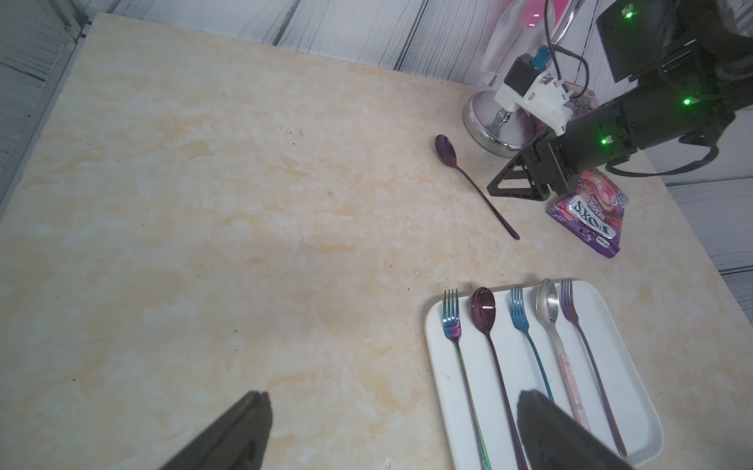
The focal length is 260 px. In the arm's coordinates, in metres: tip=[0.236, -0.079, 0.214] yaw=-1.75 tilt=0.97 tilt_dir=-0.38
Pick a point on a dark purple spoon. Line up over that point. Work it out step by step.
Dark purple spoon: at (445, 150)
Spot straight below the gripper: (328, 387)
Error right in the picture ≈ 0.159 m
Error up in the picture ≈ 0.316 m
Picture right, in the arm's axes = (cos(yaw), sin(yaw)) = (cos(-1.75), sin(-1.75)) = (-0.178, -0.984)
Picture up, in the arm's axes = (-sin(yaw), cos(yaw)) = (0.984, -0.178)
Move = error right * picture right + error up * picture up = 0.159 * (-0.178, -0.984) + 0.316 * (0.984, -0.178) = (0.283, -0.213) m
Goal = tip + move = (0.236, -0.079) + (0.283, -0.213) = (0.519, -0.292) m
Length of the move = sqrt(0.283^2 + (-0.213)^2) = 0.354 m
Lined up to begin with (within 0.02 m)? 0.354 >= 0.02, so no
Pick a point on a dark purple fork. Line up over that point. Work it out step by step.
Dark purple fork: at (566, 288)
Spot straight below the gripper: (328, 387)
Error right in the picture ≈ 0.328 m
Error up in the picture ≈ 0.117 m
Picture right, in the arm's axes = (cos(yaw), sin(yaw)) = (cos(-1.75), sin(-1.75)) = (-0.178, -0.984)
Picture up, in the arm's axes = (-sin(yaw), cos(yaw)) = (0.984, -0.178)
Move = error right * picture right + error up * picture up = 0.328 * (-0.178, -0.984) + 0.117 * (0.984, -0.178) = (0.057, -0.344) m
Goal = tip + move = (0.236, -0.079) + (0.057, -0.344) = (0.293, -0.423) m
Length of the move = sqrt(0.057^2 + (-0.344)^2) = 0.349 m
Lined up to begin with (within 0.02 m)? 0.349 >= 0.02, so no
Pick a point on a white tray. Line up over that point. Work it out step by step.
White tray: at (633, 410)
Spot straight below the gripper: (328, 387)
Error right in the picture ≈ 0.397 m
Error up in the picture ≈ -0.029 m
Picture right, in the arm's axes = (cos(yaw), sin(yaw)) = (cos(-1.75), sin(-1.75)) = (-0.178, -0.984)
Picture up, in the arm's axes = (-sin(yaw), cos(yaw)) = (0.984, -0.178)
Move = error right * picture right + error up * picture up = 0.397 * (-0.178, -0.984) + (-0.029) * (0.984, -0.178) = (-0.099, -0.385) m
Goal = tip + move = (0.236, -0.079) + (-0.099, -0.385) = (0.137, -0.464) m
Length of the move = sqrt((-0.099)^2 + (-0.385)^2) = 0.398 m
Lined up to begin with (within 0.02 m)? 0.398 >= 0.02, so no
